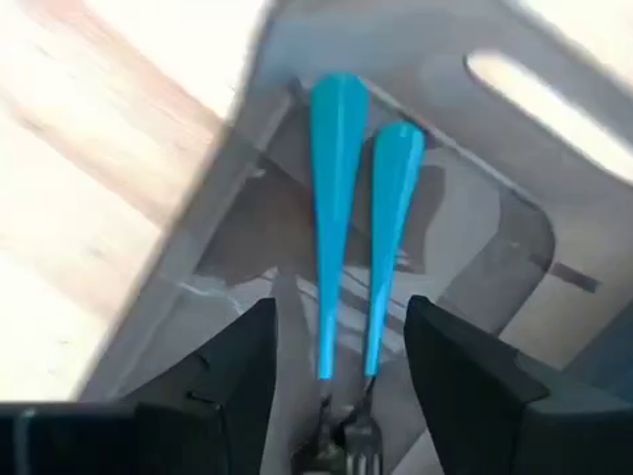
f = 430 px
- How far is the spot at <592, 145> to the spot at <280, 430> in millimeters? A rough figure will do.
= 169
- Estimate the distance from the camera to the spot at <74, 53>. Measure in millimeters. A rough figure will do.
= 147
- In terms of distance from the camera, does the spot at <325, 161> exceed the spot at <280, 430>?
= no
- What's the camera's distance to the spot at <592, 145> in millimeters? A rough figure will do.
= 163
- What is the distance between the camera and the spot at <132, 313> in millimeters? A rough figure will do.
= 168
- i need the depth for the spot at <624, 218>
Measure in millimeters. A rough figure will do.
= 170
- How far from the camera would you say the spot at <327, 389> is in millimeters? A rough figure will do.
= 179
